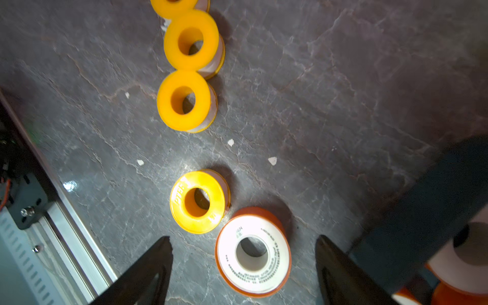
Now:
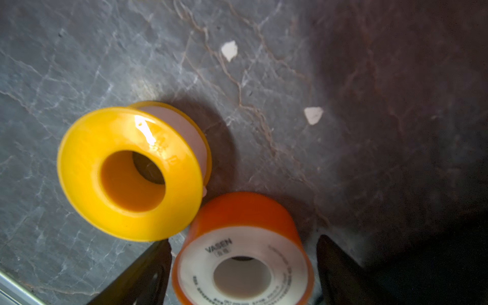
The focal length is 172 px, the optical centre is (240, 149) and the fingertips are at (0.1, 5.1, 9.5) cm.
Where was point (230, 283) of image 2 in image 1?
[246, 260]
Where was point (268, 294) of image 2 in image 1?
[268, 266]
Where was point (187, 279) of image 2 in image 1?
[222, 257]
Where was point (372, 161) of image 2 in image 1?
[312, 177]
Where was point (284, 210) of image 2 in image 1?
[272, 214]
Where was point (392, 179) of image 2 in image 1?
[328, 186]
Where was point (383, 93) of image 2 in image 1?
[302, 144]
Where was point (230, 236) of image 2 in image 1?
[241, 225]
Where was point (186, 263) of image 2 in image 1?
[221, 246]
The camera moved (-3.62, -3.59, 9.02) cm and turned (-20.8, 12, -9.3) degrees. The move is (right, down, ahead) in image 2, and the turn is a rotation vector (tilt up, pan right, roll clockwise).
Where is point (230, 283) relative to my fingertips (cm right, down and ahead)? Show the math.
Same point in image 1: (246, 260)
Lens distortion: small
With the camera's turn undone = (246, 260) rotated by (20.8, -12, 9.3) degrees = (200, 184)
Disparity in y = 184 - 283 = -99 px
Pixels from centre = 184 - 149 = 35 px
Depth = (focal length * move down - pixels from centre * move ahead) / disparity = (172 * (-3.59) - 35 * 9.02) / (-99) = (-617.48 - 315.7) / (-99) = -933.18 / (-99) = 9.4 cm
Right of the camera ≈ -0.6 cm
Down from the camera ≈ 6.8 cm
From the fingertips = (right, down, depth) - fingertips = (-0.6, 6.8, 9.4) - (0.1, 5.1, 9.5) = (-0.7, 1.7, -0.1) cm
Between the fingers? maybe
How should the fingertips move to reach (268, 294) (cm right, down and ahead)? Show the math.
Same point in image 1: (268, 266)
Lens distortion: small
With the camera's turn undone = (268, 266) rotated by (20.8, -12, 9.3) degrees = (218, 190)
Disparity in y = 190 - 294 = -104 px
Pixels from centre = 190 - 149 = 41 px
Depth = (focal length * move down - pixels from centre * move ahead) / disparity = (172 * (-3.59) - 41 * 9.02) / (-104) = (-617.48 - 369.82) / (-104) = -987.3 / (-104) = 9.5 cm
Right of the camera ≈ 1.5 cm
Down from the camera ≈ 7.5 cm
From the fingertips = (right, down, depth) - fingertips = (1.5, 7.5, 9.5) - (0.1, 5.1, 9.5) = (1.4, 2.4, 0.0) cm
Between the fingers? no
